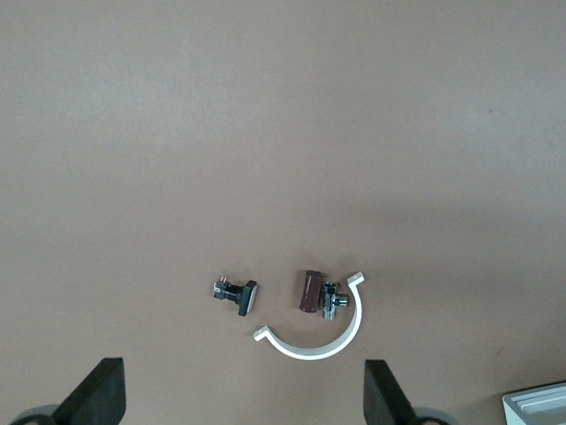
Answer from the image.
What's the length of the vector from the surface at (540, 57) to the surface at (293, 338)? I need it in cm.

55.5

does the surface at (293, 375) sit further than 29 cm away from the lens
Return a boolean.

True

The surface at (63, 274) is how far from the camera? I need it in cm.

64.6

what is distance of the surface at (162, 352) to the camera
I need it in cm.

66.7

what depth is the surface at (316, 216) at
I need it in cm.

63.1

How far apart, point to point, are the surface at (162, 352) and the surface at (63, 274)? I need it in cm.

20.7

